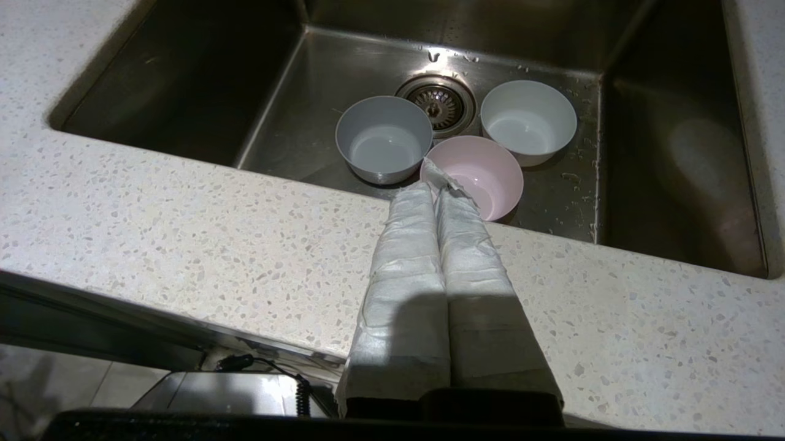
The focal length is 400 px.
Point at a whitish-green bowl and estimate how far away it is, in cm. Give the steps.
Pixel: (527, 117)
Edge pixels: (495, 87), (562, 148)
Size in the image = √((562 - 495)² + (148 - 87)²) = 91 px
Actual size ≈ 12.1 cm
Depth = focal length × actual size / size in the image = 400 × 12.1 / 91 = 53.2 cm
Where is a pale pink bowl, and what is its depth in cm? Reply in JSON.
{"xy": [481, 175], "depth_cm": 48.9}
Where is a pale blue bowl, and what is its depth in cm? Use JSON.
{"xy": [382, 138], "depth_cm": 52.9}
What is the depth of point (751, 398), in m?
0.186
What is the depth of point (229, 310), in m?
0.215
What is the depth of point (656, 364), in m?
0.190
